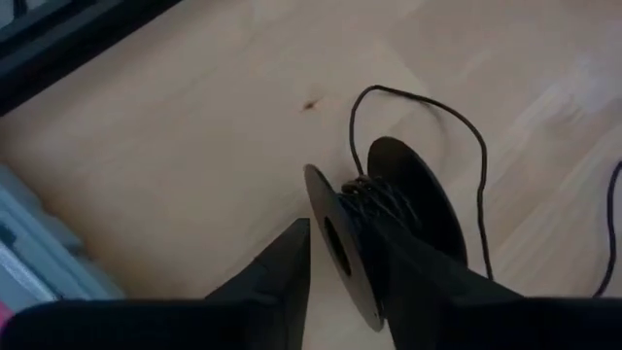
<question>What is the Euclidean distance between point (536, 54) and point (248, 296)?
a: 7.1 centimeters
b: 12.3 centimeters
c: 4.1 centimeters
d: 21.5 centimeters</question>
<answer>d: 21.5 centimeters</answer>
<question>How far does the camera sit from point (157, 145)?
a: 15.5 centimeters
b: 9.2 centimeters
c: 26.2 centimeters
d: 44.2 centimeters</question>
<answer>a: 15.5 centimeters</answer>
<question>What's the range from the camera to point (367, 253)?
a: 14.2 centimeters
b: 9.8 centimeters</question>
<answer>b: 9.8 centimeters</answer>
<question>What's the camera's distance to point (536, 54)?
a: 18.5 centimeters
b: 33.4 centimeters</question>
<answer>a: 18.5 centimeters</answer>
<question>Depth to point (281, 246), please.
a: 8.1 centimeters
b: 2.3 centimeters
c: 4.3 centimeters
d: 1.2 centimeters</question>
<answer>a: 8.1 centimeters</answer>
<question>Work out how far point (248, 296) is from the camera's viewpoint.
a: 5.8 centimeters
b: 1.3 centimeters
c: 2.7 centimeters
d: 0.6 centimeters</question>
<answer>a: 5.8 centimeters</answer>
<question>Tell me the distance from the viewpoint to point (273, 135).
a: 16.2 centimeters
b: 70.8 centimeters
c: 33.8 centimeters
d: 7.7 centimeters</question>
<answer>a: 16.2 centimeters</answer>
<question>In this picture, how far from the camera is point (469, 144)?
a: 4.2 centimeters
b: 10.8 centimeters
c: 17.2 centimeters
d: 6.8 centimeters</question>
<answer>c: 17.2 centimeters</answer>
